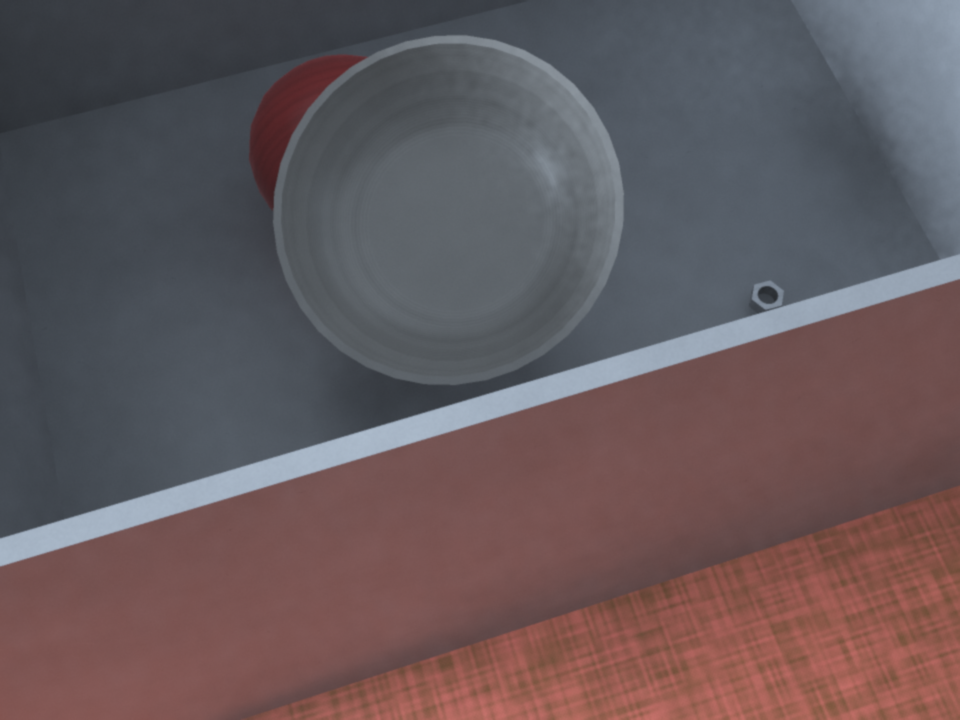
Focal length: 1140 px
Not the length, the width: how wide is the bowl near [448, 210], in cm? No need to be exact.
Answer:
Edge to edge, the bowl near [448, 210] spans 13 centimeters.
